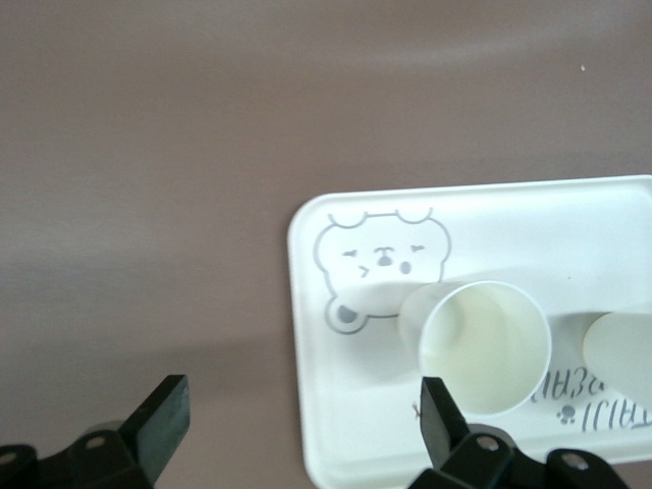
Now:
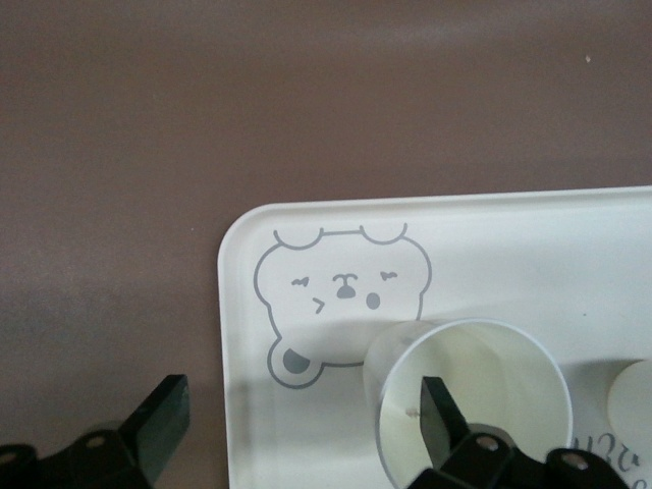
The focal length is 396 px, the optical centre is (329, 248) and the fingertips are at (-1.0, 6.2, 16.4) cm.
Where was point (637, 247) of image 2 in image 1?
[612, 224]
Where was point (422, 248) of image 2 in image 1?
[444, 226]
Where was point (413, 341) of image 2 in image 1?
[440, 299]
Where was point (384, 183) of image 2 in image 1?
[415, 175]
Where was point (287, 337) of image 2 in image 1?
[340, 296]
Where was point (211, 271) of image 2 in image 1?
[282, 246]
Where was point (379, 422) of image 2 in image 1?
[414, 359]
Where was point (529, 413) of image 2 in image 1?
[523, 352]
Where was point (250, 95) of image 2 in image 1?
[309, 105]
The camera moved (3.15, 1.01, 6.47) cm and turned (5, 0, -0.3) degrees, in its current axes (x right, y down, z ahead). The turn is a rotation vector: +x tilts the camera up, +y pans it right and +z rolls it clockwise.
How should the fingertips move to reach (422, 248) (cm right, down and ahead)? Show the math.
Match in image 1: (444, 226)
Lens distortion: small
Corrected for the turn = (444, 226) rotated by (-5, 0, 0.3) degrees = (444, 261)
Parallax in x = 444 - 422 = 22 px
Pixels from centre = 444 - 329 = 115 px
Depth = (focal length * move right - pixels from centre * move ahead) / parallax = (396 * 3.15 - 115 * 6.47) / 22 = (1247.4 - 744.05) / 22 = 503.35 / 22 = 22.9 cm
Right of the camera = (x - centre x) * depth / focal length = (422 - 329) * 22.9 / 396 = 5.4 cm
Down from the camera = (y - centre y) * depth / focal length = (248 - 248) * 22.9 / 396 = 0.0 cm
Offset = (right, down, depth) - fingertips = (5.4, 0.0, 22.9) - (-1.0, 6.2, 16.4) = (6.4, -6.2, 6.5) cm
Between the fingers? no
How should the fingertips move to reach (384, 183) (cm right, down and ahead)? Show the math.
Match in image 1: (415, 175)
Lens distortion: small
Corrected for the turn = (415, 175) rotated by (-5, 0, 0.3) degrees = (414, 211)
Parallax in x = 414 - 384 = 30 px
Pixels from centre = 414 - 329 = 85 px
Depth = (focal length * move right - pixels from centre * move ahead) / parallax = (396 * 3.15 - 85 * 6.47) / 30 = (1247.4 - 549.95) / 30 = 697.45 / 30 = 23.2 cm
Right of the camera = (x - centre x) * depth / focal length = (384 - 329) * 23.2 / 396 = 3.2 cm
Down from the camera = (y - centre y) * depth / focal length = (183 - 248) * 23.2 / 396 = -3.8 cm
Offset = (right, down, depth) - fingertips = (3.2, -3.8, 23.2) - (-1.0, 6.2, 16.4) = (4.2, -10.0, 6.8) cm
Between the fingers? no
